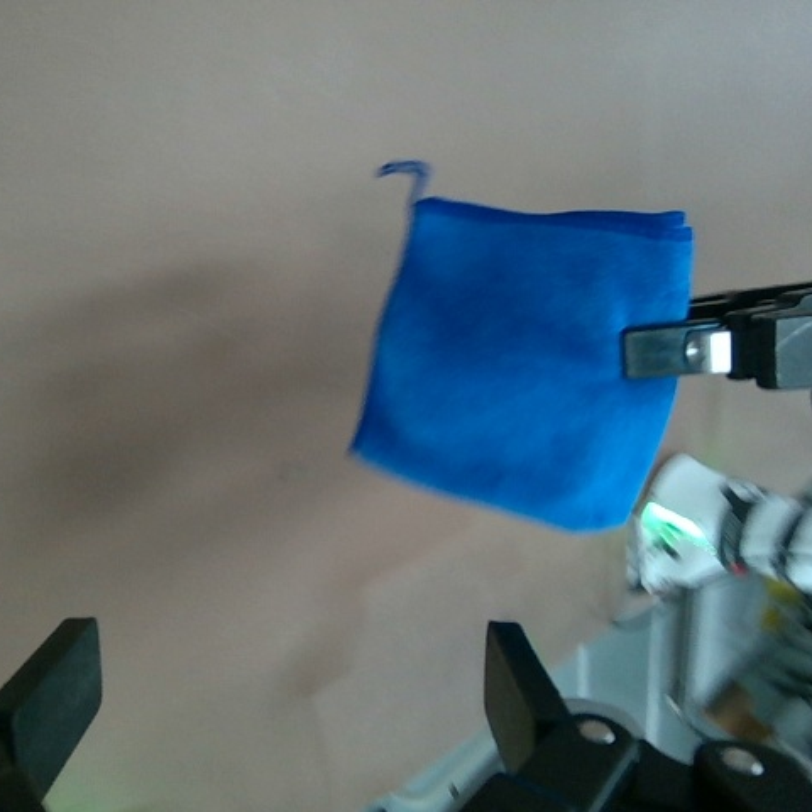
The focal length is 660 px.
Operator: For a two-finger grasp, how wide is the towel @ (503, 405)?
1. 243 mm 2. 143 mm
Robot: 2. 143 mm
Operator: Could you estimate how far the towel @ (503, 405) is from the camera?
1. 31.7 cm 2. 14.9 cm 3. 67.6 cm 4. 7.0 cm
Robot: 1. 31.7 cm
